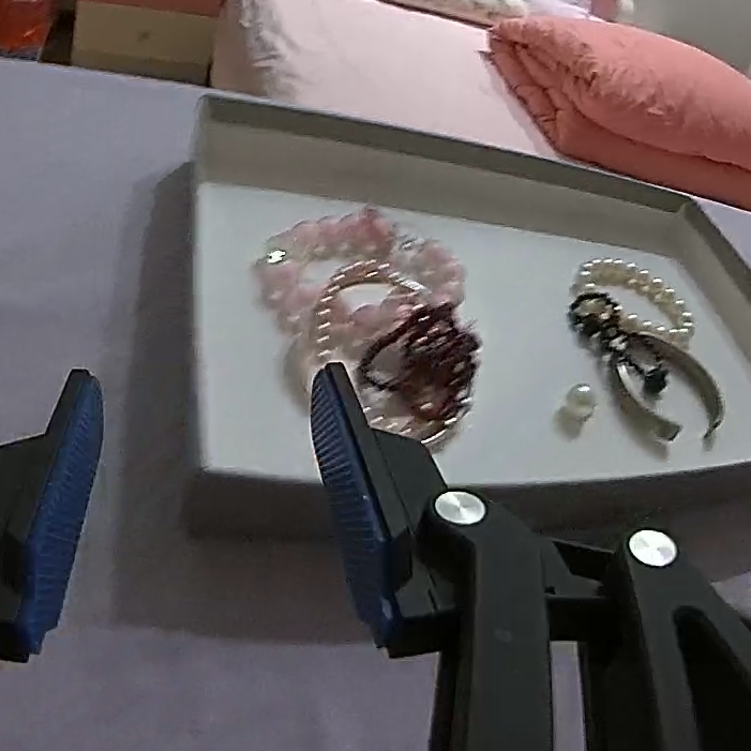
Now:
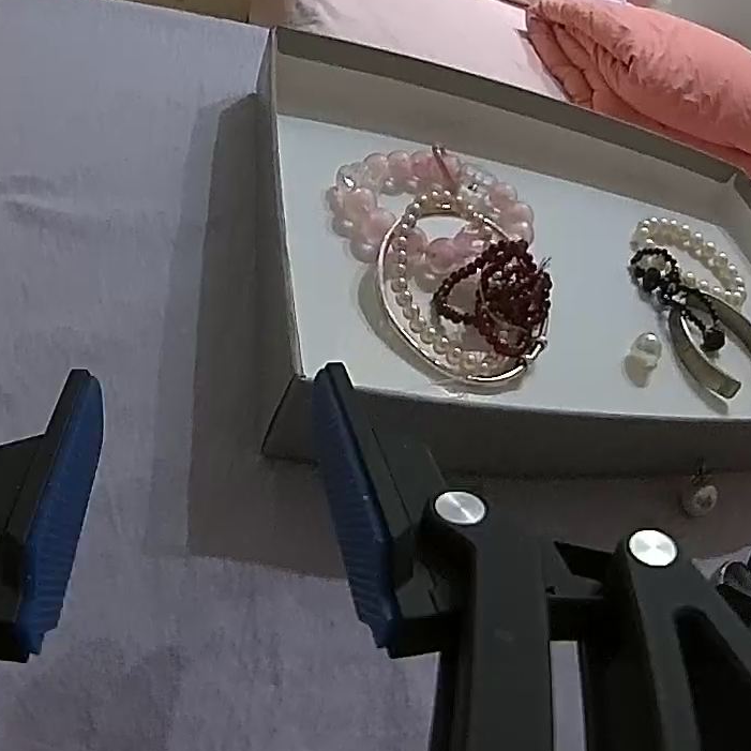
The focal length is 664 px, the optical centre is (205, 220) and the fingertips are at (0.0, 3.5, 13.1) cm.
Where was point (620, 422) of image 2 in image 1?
[546, 485]
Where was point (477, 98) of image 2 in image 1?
[411, 151]
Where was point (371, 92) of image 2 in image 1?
[302, 154]
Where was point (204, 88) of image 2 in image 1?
[138, 159]
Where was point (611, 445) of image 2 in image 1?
[537, 504]
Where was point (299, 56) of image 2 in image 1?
[230, 122]
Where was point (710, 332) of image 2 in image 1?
[651, 375]
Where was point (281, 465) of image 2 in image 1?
[205, 540]
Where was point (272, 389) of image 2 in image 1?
[192, 470]
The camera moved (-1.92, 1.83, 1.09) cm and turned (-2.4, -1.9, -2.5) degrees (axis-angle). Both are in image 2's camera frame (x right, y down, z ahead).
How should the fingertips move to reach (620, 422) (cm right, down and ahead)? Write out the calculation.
Match in image 1: (546, 485)
Lens distortion: too large to triangulate
Depth by eye ≈ 15.2 cm
Right of the camera ≈ 11.6 cm
Down from the camera ≈ 5.6 cm
From the fingertips = (right, down, depth) - fingertips = (11.6, 5.6, 15.2) - (0.0, 3.5, 13.1) = (11.6, 2.1, 2.1) cm
Between the fingers? no
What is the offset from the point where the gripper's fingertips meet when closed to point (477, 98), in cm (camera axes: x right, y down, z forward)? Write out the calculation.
Match in image 1: (411, 151)
Lens distortion: too large to triangulate
Depth by eye ≈ 31.4 cm
Right of the camera ≈ 13.8 cm
Down from the camera ≈ -6.2 cm
From the fingertips = (right, down, depth) - fingertips = (13.8, -6.2, 31.4) - (0.0, 3.5, 13.1) = (13.8, -9.7, 18.3) cm
Between the fingers? no
